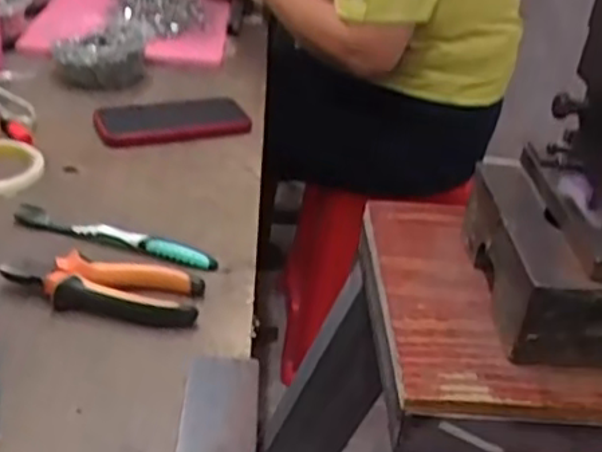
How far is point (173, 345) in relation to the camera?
0.55 meters

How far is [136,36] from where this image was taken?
961mm

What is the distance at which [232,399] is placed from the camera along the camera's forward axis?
0.50 metres

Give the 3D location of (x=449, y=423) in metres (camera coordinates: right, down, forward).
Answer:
(0.117, 0.155, 0.595)

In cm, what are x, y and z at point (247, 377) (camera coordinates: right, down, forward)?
(-3.7, 10.4, 51.7)

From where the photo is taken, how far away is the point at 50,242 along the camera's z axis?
2.153 feet

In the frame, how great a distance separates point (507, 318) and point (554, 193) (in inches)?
5.81

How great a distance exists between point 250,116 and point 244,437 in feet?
1.66

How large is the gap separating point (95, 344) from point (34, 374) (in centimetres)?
5.1

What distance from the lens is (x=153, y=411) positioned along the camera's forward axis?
1.600 ft

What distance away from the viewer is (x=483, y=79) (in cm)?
132.1

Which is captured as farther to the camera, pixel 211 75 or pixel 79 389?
pixel 211 75

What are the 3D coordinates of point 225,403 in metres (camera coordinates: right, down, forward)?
(-0.049, 0.116, 0.493)

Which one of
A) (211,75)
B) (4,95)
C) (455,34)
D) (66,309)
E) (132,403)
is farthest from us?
(455,34)

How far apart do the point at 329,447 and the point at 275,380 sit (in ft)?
1.77

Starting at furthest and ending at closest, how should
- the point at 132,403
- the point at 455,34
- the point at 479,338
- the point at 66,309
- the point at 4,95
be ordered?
the point at 455,34 → the point at 4,95 → the point at 479,338 → the point at 66,309 → the point at 132,403

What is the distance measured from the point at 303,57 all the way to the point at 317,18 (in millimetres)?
172

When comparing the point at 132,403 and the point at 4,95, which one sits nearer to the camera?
the point at 132,403

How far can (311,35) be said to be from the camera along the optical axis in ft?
3.86

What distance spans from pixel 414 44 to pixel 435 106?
0.462 feet

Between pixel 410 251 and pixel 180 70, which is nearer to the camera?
pixel 410 251

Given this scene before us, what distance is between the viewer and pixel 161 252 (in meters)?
0.65

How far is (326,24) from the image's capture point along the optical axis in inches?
45.50
